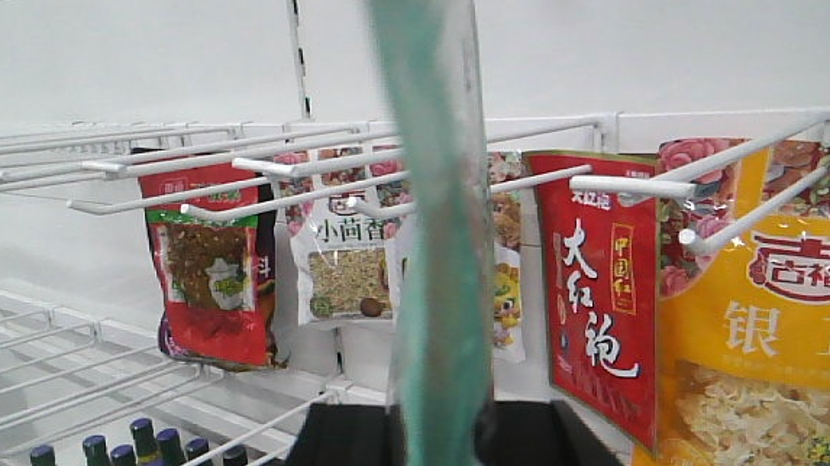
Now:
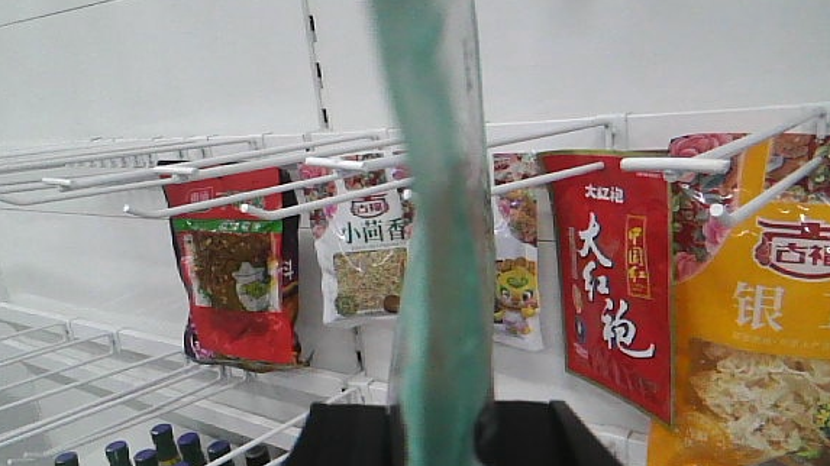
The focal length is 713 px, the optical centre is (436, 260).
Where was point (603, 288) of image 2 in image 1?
[587, 301]
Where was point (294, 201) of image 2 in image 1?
[270, 196]
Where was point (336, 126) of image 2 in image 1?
[318, 117]
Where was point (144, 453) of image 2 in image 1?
[121, 449]
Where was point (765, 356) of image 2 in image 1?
[757, 383]
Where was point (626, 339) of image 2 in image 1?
[610, 356]
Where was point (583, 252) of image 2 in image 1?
[567, 261]
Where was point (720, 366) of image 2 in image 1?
[709, 391]
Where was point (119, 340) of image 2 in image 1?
[100, 331]
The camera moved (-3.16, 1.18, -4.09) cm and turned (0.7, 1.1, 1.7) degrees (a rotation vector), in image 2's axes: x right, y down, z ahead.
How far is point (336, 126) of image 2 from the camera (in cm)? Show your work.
Match in image 1: (318, 117)
Lens distortion: small
With the camera's turn undone = (318, 117) rotated by (-0.7, -1.1, -1.7) degrees = (300, 129)
Parallax in x = 300 − 336 = -36 px
Pixels from centre = 300 − 436 = -136 px
Depth = (focal length × move right − pixels from centre × move ahead) ÷ parallax = (713 × (-3.16) − (-136) × (-4.09)) ÷ (-36) = (-2253.08 − 556.24) ÷ (-36) = -2809.32 ÷ (-36) = 78.0 cm
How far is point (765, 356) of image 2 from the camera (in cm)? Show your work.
Match in image 1: (757, 383)
Lens distortion: small
With the camera's turn undone = (757, 383) rotated by (-0.7, -1.1, -1.7) degrees = (745, 382)
Parallax in y = 382 − 356 = 26 px
Pixels from centre = 382 − 260 = 122 px
Depth = (focal length × move down − pixels from centre × move ahead) ÷ parallax = (713 × 1.18 − 122 × (-4.09)) ÷ 26 = (841.34 − (-498.98)) ÷ 26 = 1340.32 ÷ 26 = 51.6 cm
